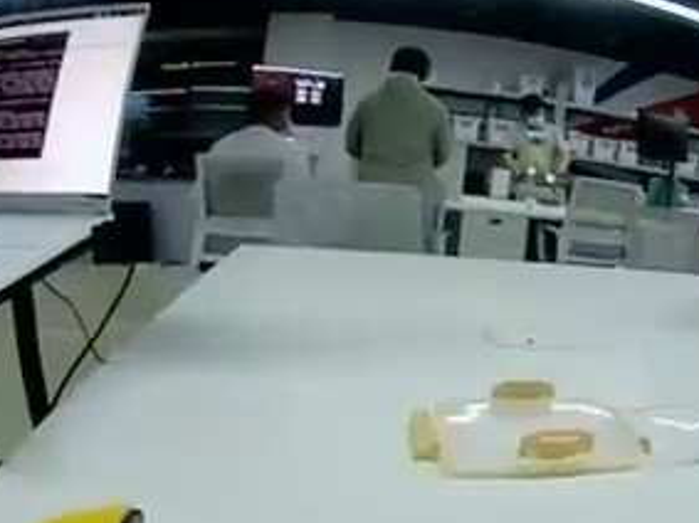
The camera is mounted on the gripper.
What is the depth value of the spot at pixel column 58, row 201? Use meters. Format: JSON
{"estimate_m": 0.512}
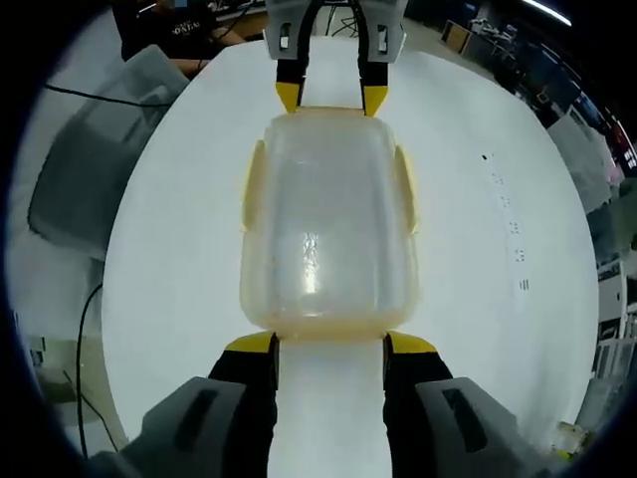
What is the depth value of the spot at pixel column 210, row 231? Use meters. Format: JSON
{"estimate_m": 0.201}
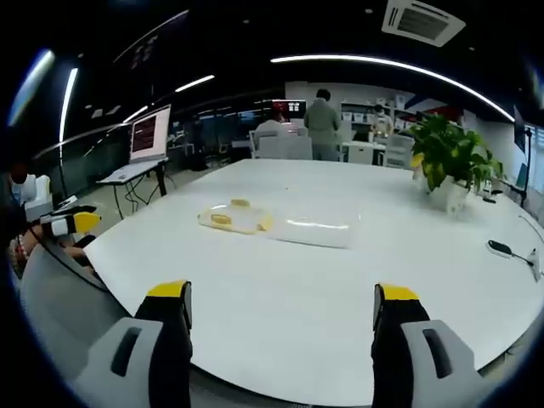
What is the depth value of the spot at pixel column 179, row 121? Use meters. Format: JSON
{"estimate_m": 4.583}
